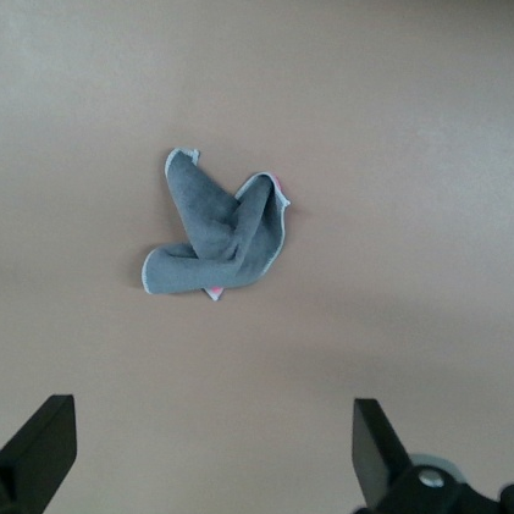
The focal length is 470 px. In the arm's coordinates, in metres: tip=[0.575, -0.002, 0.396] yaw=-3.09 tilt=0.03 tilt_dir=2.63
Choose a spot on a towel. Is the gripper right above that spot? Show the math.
Towel: at (235, 231)
Spot straight below the gripper: (227, 250)
Offset right in the image: about 0.008 m
Offset up in the image: about 0.020 m
Image right, in the arm's axes = (cos(yaw), sin(yaw)) = (cos(-3.09), sin(-3.09)) = (-0.999, -0.052)
Image up, in the arm's axes = (-sin(yaw), cos(yaw)) = (0.052, -0.999)
Move = offset right * image right + offset up * image up = 0.008 * (-0.999, -0.052) + 0.020 * (0.052, -0.999) = (-0.007, -0.020) m
Target = tip + move = (0.575, -0.002) + (-0.007, -0.020) = (0.568, -0.022) m
Distance to move = sqrt((-0.007)^2 + (-0.020)^2) = 0.021 m
Lined up (within 0.02 m)? 0.021 >= 0.02, so no
